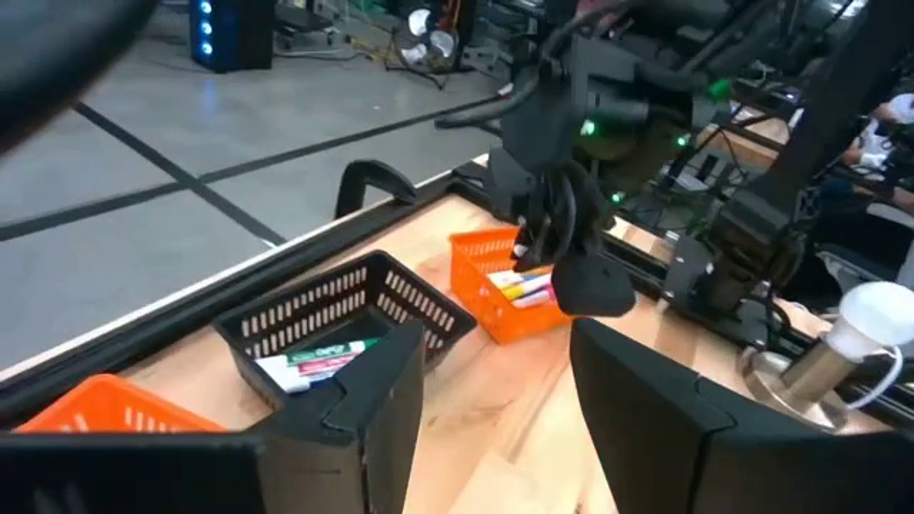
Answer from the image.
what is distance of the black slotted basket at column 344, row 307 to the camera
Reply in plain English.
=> 39.2 cm or so.
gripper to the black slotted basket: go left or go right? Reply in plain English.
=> Easy: left.
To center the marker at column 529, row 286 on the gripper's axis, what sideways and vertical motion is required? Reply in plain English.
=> You'd move 6.2 cm right and 13.7 cm down.
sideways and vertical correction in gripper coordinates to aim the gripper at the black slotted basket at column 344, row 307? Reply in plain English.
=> Shift 10.9 cm left and 11.5 cm down.
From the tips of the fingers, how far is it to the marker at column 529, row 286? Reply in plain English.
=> Looks like 38.7 cm.
